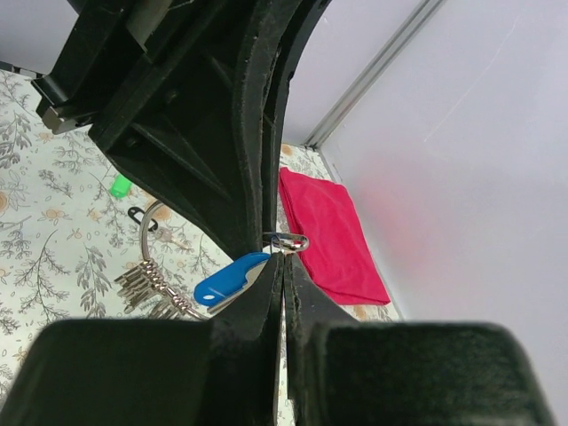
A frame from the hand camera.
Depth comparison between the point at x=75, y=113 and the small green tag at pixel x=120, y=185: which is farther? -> It's the small green tag at pixel x=120, y=185.
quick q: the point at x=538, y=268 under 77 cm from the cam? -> Yes
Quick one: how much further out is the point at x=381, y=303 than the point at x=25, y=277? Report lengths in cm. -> Looks like 31.8 cm.
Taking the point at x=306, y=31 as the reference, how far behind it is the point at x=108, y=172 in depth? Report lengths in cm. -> Roughly 39.2 cm.
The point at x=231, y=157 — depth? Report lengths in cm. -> I'd say 13.5 cm.
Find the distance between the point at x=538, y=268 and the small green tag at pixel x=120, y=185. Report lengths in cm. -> Around 67.7 cm.
